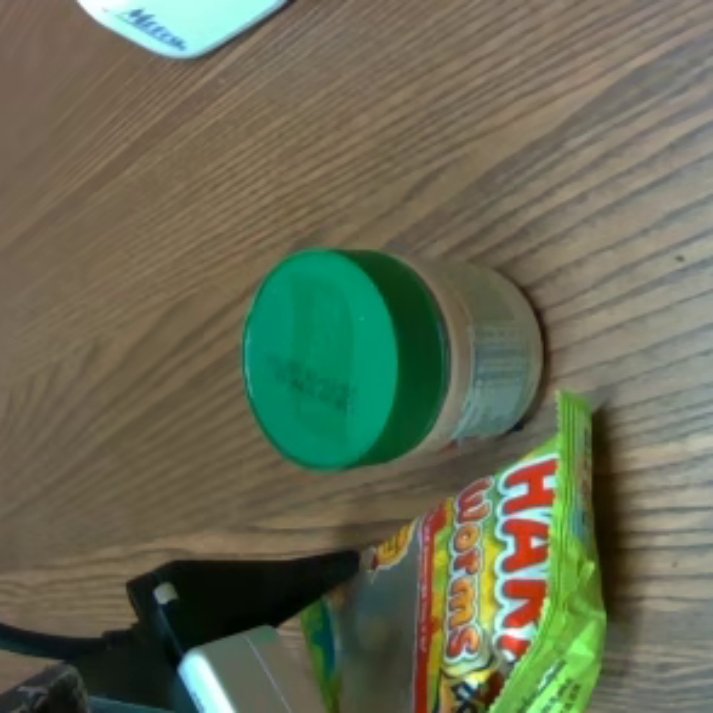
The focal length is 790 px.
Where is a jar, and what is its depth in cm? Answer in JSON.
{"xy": [391, 340], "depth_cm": 21.4}
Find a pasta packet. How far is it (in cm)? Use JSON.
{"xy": [454, 636], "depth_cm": 23.9}
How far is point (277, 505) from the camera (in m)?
0.38
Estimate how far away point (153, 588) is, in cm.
25.2
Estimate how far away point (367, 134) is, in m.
0.32
